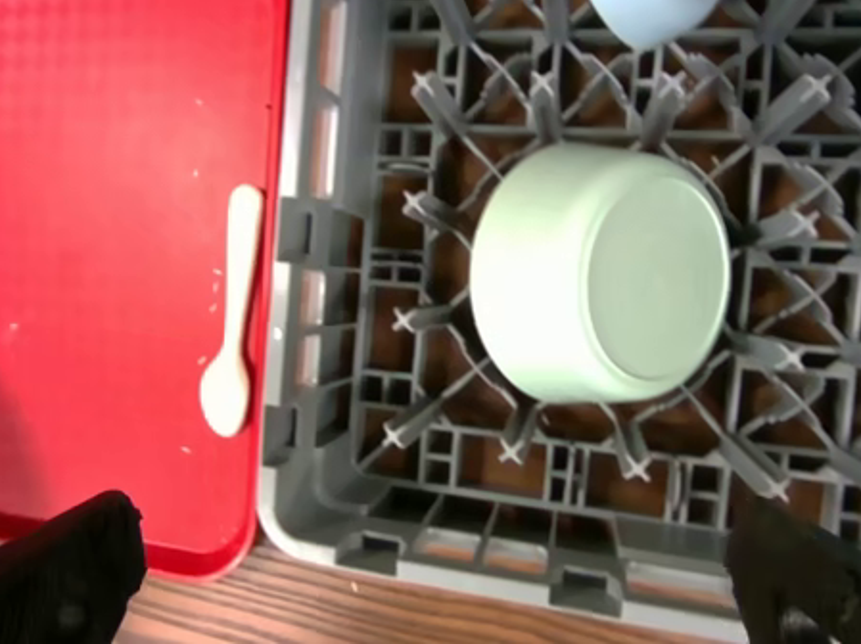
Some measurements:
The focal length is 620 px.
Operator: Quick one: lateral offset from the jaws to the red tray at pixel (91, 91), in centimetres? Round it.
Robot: left: 24
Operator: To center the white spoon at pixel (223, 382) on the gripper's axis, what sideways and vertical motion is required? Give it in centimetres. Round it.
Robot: left: 13 / down: 14
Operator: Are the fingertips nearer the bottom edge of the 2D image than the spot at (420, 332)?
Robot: yes
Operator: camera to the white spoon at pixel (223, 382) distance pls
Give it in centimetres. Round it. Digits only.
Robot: 39
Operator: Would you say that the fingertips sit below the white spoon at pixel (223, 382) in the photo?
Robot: yes
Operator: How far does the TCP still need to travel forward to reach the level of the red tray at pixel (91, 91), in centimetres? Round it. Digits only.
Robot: 37
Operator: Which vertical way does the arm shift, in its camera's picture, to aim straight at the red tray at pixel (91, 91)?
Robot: up
